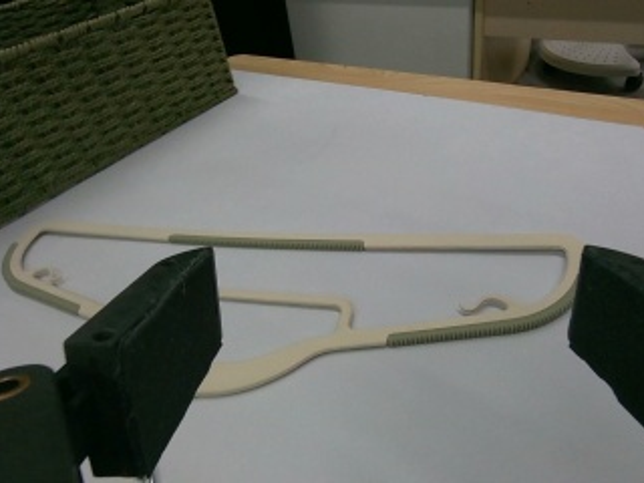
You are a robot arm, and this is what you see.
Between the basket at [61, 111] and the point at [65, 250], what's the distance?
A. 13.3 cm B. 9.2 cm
A
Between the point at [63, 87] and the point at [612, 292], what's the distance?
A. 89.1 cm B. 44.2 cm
B
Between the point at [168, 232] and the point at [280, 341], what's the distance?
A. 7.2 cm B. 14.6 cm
B
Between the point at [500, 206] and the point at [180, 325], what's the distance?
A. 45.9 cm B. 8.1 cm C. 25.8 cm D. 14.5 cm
C
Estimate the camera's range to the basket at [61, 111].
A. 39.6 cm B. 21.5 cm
A
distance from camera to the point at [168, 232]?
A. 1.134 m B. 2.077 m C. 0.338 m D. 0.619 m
C
